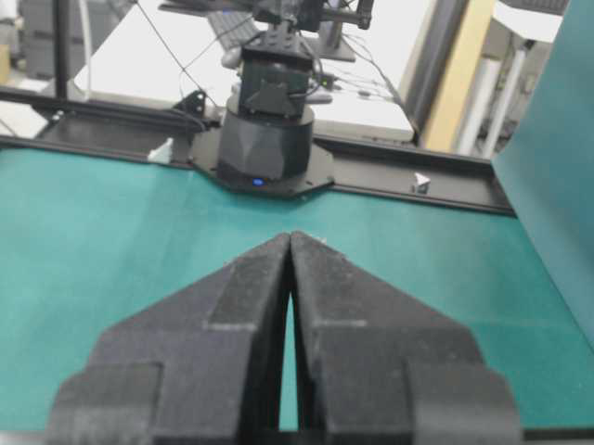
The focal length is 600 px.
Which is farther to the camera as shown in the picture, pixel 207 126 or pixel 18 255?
pixel 207 126

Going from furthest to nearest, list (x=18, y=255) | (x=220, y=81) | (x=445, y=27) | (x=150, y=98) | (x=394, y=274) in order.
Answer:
(x=445, y=27) > (x=220, y=81) > (x=150, y=98) > (x=394, y=274) > (x=18, y=255)

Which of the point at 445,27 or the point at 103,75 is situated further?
the point at 445,27

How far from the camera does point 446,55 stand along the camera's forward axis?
6.038 ft

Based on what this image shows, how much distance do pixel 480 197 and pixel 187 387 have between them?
82.6cm

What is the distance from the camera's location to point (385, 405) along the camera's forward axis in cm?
7.8

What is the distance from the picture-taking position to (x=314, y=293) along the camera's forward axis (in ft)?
0.35

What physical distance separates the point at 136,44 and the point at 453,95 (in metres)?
1.07

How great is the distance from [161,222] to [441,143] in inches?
57.72

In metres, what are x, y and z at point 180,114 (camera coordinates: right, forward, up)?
(-0.161, 0.870, 0.170)

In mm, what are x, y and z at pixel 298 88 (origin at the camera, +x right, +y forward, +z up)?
(7, 737, 175)

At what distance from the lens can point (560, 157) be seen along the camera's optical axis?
28.38 inches

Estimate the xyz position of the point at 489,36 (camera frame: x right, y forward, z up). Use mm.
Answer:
(626, 1918, 622)

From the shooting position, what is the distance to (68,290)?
548 millimetres

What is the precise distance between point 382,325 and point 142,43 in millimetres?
1216

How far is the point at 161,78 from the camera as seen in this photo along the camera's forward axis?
3.490ft

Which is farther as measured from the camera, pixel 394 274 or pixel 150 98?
pixel 150 98

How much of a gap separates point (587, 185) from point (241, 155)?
39.8 centimetres

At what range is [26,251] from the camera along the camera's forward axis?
0.58 metres

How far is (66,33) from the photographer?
2.831ft

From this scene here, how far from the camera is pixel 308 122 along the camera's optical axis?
0.75 metres

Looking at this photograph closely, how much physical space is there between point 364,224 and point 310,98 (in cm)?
42.0

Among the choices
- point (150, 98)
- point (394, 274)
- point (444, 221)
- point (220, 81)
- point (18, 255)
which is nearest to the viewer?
point (18, 255)
